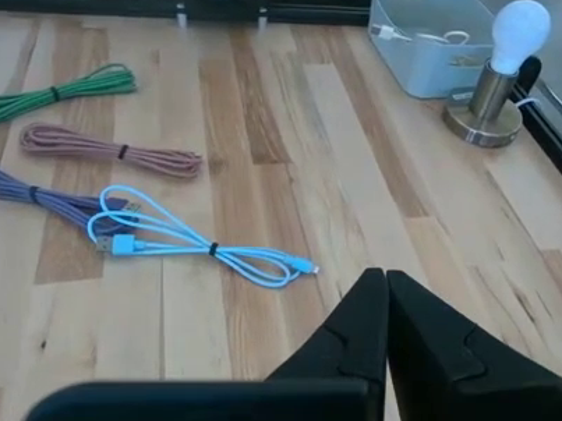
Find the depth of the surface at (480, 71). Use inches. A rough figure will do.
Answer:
21 inches.
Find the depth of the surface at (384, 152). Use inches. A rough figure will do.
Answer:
20 inches.
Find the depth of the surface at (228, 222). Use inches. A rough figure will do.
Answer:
16 inches.
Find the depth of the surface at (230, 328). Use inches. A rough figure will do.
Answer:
14 inches.
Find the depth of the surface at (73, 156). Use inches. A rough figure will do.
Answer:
18 inches.
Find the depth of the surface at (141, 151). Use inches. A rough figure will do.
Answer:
17 inches.
